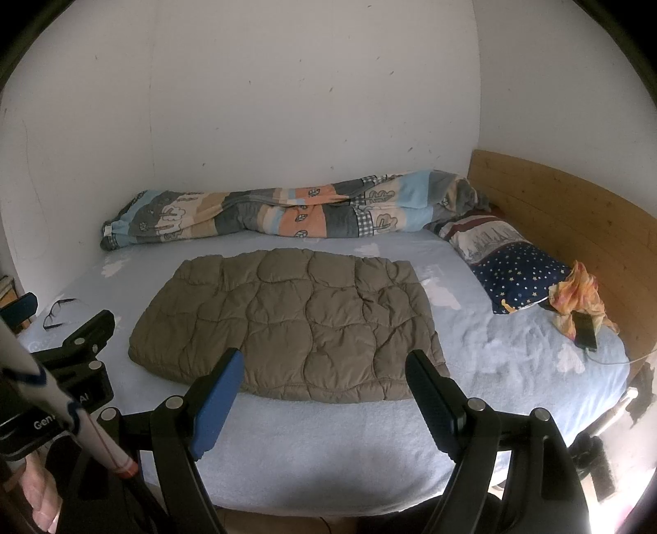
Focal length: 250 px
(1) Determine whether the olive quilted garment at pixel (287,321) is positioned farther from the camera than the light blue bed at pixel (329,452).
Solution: yep
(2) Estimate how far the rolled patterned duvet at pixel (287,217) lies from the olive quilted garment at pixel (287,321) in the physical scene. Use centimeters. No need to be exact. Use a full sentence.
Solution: The distance of the olive quilted garment at pixel (287,321) from the rolled patterned duvet at pixel (287,217) is about 62 centimeters.
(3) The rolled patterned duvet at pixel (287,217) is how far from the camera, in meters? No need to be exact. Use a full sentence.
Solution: Along the camera's viewing axis, the rolled patterned duvet at pixel (287,217) is 0.90 meters out.
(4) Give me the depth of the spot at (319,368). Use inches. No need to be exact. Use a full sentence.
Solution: From the viewpoint of this photo, the spot at (319,368) is 13 inches away.
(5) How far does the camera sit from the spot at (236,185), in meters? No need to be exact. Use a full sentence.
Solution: In camera coordinates, the spot at (236,185) has a depth of 1.28 meters.
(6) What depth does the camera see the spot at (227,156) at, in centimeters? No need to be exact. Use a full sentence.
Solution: From the viewpoint of this photo, the spot at (227,156) is 118 centimeters away.
